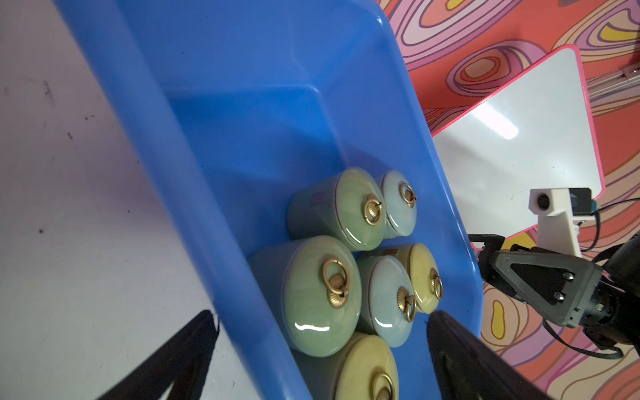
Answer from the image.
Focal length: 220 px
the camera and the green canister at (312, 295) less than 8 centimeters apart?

Nope

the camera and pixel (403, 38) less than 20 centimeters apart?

Nope

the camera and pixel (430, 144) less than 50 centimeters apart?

Yep

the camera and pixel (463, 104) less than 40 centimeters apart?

Nope

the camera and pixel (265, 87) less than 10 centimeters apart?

Nope

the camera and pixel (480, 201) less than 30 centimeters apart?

Nope

